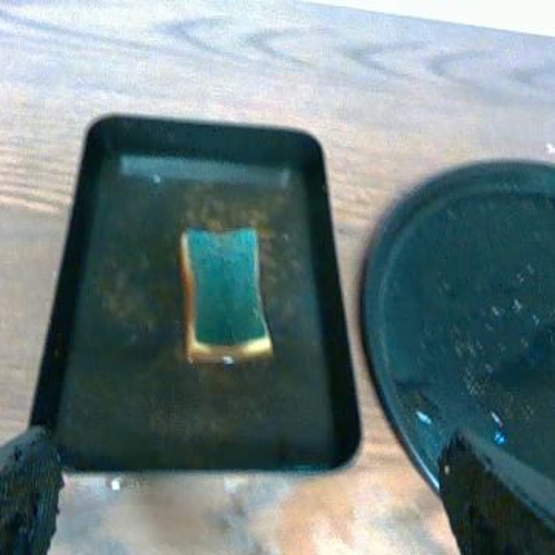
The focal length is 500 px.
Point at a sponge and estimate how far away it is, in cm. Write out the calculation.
Pixel: (219, 255)
Opposite edges: (222, 233), (229, 360)
Span in the image = √((229 - 222)² + (360 - 233)²) = 127 px
Physical span ≈ 8.8 cm
Depth = focal length × physical span / span in the image = 500 × 8.8 / 127 = 34.6 cm
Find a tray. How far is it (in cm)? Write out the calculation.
Pixel: (144, 410)
Opposite edges: (56, 294), (339, 294)
Span in the image = 339 - 56 = 283 px
Physical span ≈ 19.1 cm
Depth = focal length × physical span / span in the image = 500 × 19.1 / 283 = 33.7 cm
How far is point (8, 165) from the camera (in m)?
0.397
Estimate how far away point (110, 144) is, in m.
0.400
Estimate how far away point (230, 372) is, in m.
0.333
